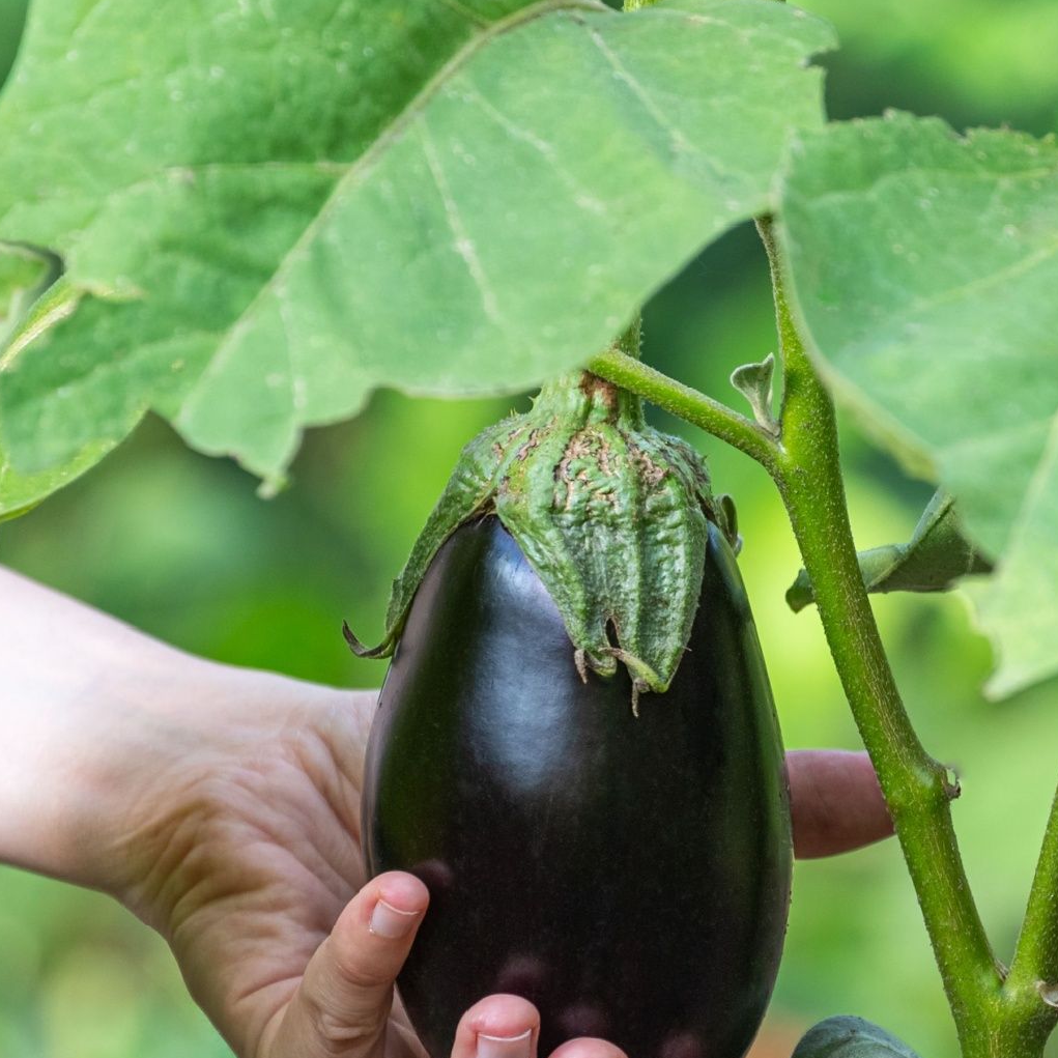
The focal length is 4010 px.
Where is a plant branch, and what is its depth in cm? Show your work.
Location: (878, 682)
Edges: (761, 223), (987, 1031)
Size in pixels = √((987 - 761)² + (1031 - 223)²) = 839 px
Real size ≈ 17.9 cm
Depth = focal length × real size / size in pixels = 4010 × 17.9 / 839 = 85.6 cm
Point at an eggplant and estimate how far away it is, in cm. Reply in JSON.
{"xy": [584, 817], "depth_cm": 89.5}
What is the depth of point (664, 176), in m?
0.731
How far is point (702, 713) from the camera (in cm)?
90.7
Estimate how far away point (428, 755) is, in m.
0.913
